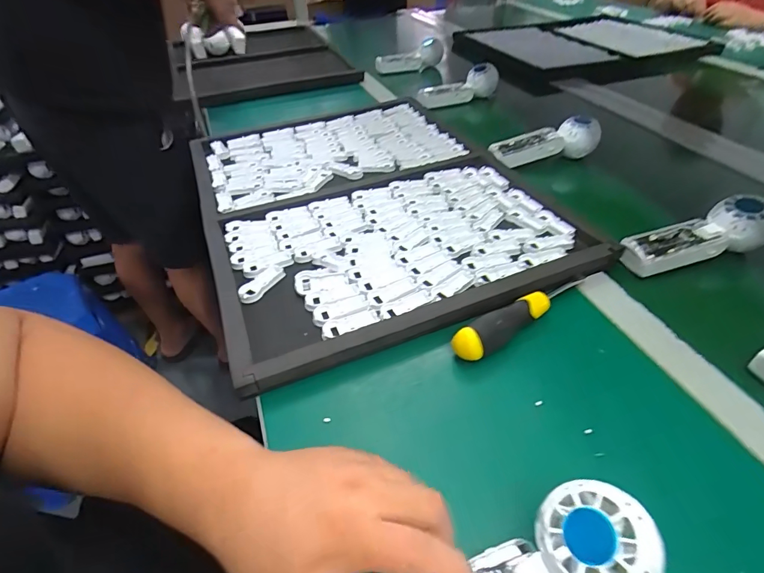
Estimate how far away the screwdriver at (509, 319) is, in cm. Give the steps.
Edges: (455, 354), (583, 277)
Actual size across the line of sight ≈ 14.9 cm
Apparent size = √((583 - 455)² + (354 - 277)²) = 149 px
Focal length ≈ 430 px
Depth = focal length · actual size / apparent size = 430 · 14.9 / 149 = 43.0 cm
